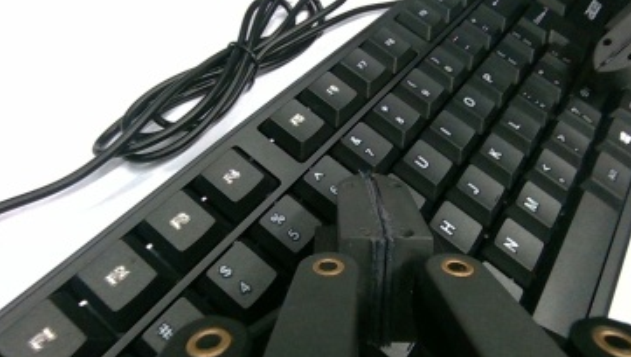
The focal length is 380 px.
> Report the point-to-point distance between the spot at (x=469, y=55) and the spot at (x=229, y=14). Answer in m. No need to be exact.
0.11
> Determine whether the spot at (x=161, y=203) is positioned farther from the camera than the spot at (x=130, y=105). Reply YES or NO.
NO.
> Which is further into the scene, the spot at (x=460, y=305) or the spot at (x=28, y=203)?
spot at (x=28, y=203)
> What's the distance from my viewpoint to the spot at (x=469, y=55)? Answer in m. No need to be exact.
0.16
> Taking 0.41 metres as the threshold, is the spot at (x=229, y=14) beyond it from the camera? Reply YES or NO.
NO.
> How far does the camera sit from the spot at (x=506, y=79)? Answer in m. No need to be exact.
0.15
